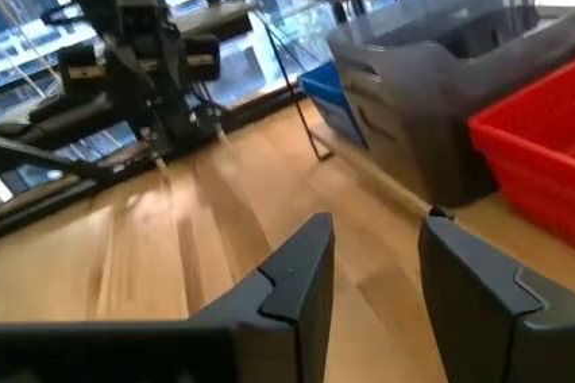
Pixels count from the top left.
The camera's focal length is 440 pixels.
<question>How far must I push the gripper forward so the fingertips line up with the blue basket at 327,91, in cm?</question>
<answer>32.1</answer>
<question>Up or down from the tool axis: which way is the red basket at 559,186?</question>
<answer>down</answer>
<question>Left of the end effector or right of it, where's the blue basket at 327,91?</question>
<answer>left</answer>
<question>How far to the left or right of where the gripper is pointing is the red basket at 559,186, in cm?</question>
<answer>10.3 to the right</answer>
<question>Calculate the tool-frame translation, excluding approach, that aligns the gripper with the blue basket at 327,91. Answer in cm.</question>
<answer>2.1 to the left, then 3.5 down</answer>
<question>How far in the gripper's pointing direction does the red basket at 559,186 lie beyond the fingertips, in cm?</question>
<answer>10.7</answer>
